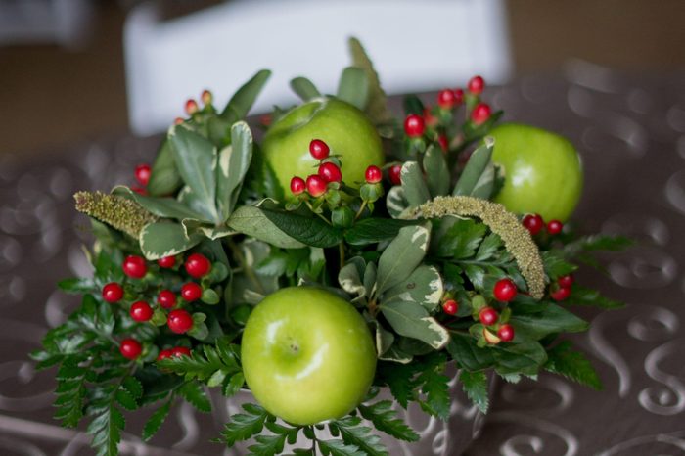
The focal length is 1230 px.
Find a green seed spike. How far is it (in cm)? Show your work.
Position in the image: (497, 226)
Edge pixels: (436, 197), (544, 271)
Size in the image = √((544 − 436)² + (271 − 197)²) = 131 px
True size ≈ 7.2 cm
Depth = focal length × true size / size in the image = 1230 × 7.2 / 131 = 67.6 cm
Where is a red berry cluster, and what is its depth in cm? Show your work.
Position in the image: (161, 297)
Edge pixels: (119, 344), (205, 256)
Size in the image = √((205 − 119)² + (344 − 256)²) = 123 px
True size ≈ 7.1 cm
Depth = focal length × true size / size in the image = 1230 × 7.1 / 123 = 71.0 cm
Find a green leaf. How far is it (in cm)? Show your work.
Position in the image: (196, 165)
Edge pixels: (180, 125), (218, 222)
Size in the image = √((218 − 180)² + (222 − 125)²) = 104 px
True size ≈ 6.3 cm
Depth = focal length × true size / size in the image = 1230 × 6.3 / 104 = 74.5 cm
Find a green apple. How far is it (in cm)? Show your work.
Position in the image: (307, 355)
Edge pixels: (267, 296), (346, 413)
Size in the image = √((346 − 267)² + (413 − 296)²) = 141 px
True size ≈ 7.6 cm
Depth = focal length × true size / size in the image = 1230 × 7.6 / 141 = 66.3 cm
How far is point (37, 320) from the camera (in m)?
0.965
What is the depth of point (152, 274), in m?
0.735
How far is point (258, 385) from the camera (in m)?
0.668
